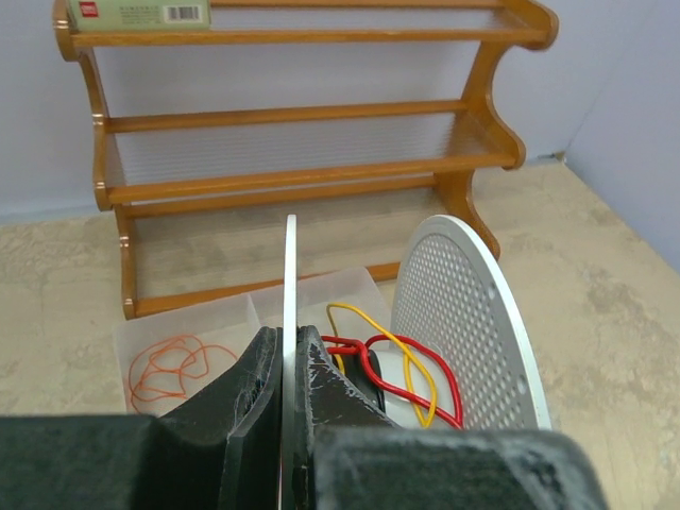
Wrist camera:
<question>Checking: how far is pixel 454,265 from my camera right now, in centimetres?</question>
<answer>Looks like 17.4 cm.</answer>
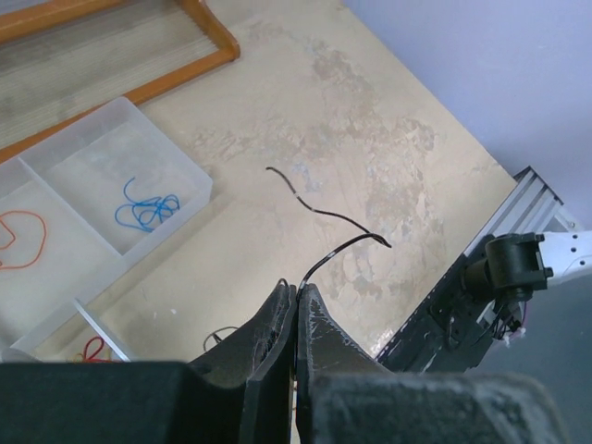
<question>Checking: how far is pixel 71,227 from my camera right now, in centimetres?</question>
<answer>Looks like 50.8 cm.</answer>
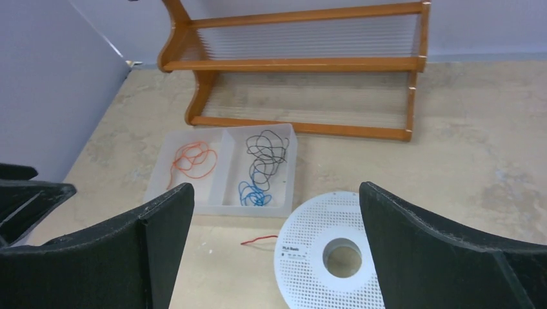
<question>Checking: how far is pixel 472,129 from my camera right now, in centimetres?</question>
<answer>Looks like 50.1 cm.</answer>
